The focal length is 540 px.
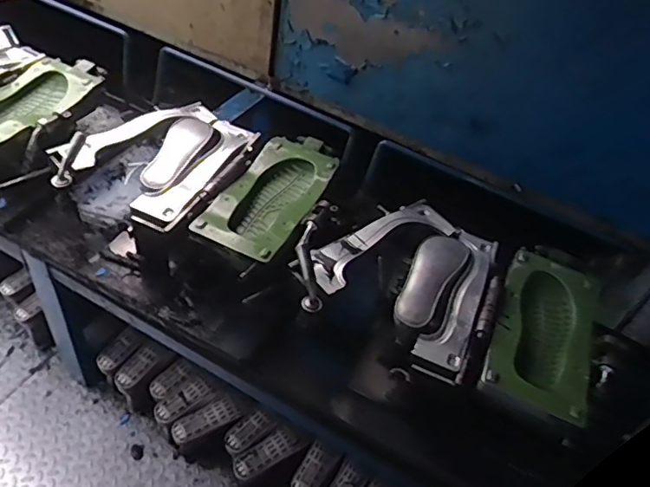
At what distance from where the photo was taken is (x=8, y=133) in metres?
1.135

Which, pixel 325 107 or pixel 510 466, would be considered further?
pixel 325 107

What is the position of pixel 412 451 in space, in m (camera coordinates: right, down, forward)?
(0.158, 0.374, 0.976)

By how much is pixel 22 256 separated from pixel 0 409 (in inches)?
23.44

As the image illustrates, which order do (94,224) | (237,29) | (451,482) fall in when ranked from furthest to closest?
(237,29)
(94,224)
(451,482)

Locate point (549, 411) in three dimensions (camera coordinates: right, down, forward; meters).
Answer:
(0.368, 0.274, 0.890)

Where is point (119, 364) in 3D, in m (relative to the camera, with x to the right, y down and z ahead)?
(-0.582, 0.342, 1.539)

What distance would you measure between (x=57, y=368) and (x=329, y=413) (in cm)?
107.1

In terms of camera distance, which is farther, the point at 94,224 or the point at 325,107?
the point at 325,107

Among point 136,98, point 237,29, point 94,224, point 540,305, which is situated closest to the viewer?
point 540,305

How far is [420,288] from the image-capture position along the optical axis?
3.330 feet

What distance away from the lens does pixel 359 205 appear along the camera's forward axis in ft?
4.358

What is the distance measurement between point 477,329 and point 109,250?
0.778m

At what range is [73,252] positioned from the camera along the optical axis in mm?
1149

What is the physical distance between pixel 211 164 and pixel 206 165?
0.012m

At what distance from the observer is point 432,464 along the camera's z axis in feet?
3.171

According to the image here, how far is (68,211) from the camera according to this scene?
1197 millimetres

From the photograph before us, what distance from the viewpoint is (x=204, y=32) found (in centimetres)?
198.5

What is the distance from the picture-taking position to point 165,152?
46.14 inches

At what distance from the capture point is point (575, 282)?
1.106 m

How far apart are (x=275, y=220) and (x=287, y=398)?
0.360 m

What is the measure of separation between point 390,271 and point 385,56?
2.673 feet

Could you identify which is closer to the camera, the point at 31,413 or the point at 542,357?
the point at 542,357
